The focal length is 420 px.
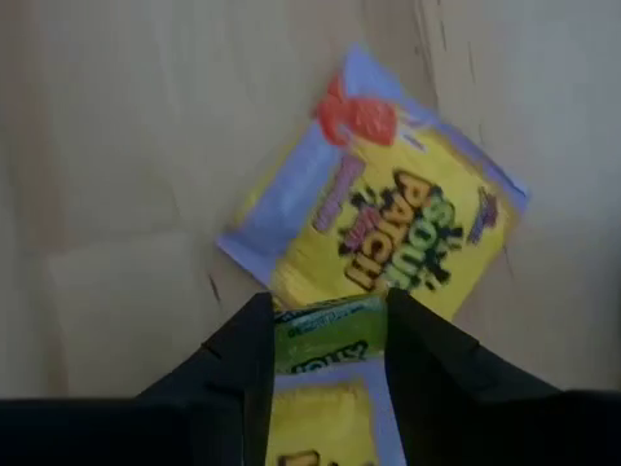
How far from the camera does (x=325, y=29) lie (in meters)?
0.142

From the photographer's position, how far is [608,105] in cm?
16.7

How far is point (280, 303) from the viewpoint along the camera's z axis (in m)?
0.129

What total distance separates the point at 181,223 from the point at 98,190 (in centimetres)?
2.6

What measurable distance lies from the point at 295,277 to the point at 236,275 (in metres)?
0.018

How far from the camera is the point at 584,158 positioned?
16.3 centimetres

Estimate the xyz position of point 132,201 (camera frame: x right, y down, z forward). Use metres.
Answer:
(-0.054, -0.010, 0.124)

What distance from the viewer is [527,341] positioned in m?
0.152

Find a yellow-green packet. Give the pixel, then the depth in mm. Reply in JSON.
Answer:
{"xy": [330, 328], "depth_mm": 95}

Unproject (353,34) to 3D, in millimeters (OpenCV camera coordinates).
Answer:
(14, -67, 145)

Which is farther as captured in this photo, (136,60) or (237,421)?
(136,60)

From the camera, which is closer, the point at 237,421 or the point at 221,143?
the point at 237,421

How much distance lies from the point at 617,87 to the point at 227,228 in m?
0.157

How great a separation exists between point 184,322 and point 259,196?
0.149 feet

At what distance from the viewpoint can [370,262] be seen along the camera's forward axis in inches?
5.26

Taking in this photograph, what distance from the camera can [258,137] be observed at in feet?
0.442

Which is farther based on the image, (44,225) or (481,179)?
(481,179)

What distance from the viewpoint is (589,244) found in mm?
161
